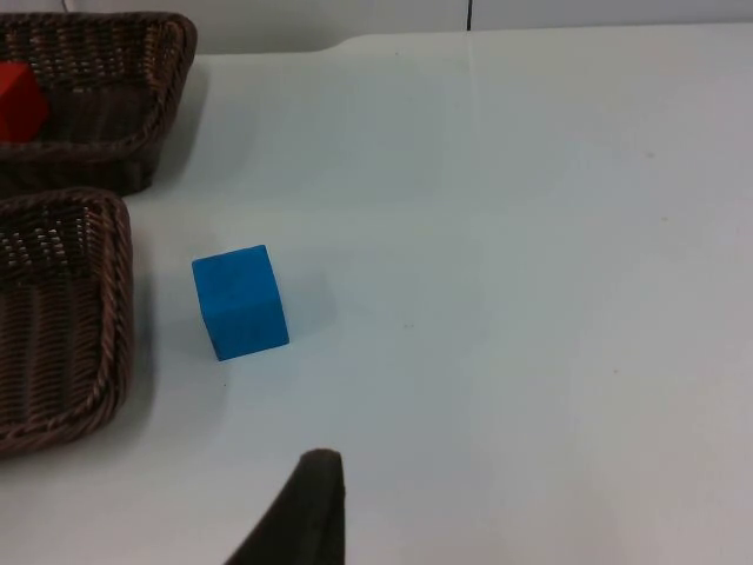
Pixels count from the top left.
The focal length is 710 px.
Query: For this image, determine the depth of the blue cube at (237, 287).
[a] 839 mm
[b] 449 mm
[c] 1565 mm
Result: b
Query: Is the blue cube at (237, 287) more than 70 mm wide, edge to edge?
[a] No
[b] Yes
Result: a
Query: Give me the depth of the red cube at (25, 111).
[a] 285 mm
[b] 584 mm
[c] 835 mm
[d] 408 mm
Result: b
Query: Longest visible extent of the blue cube at (237, 287)?
[a] 67 mm
[b] 145 mm
Result: a
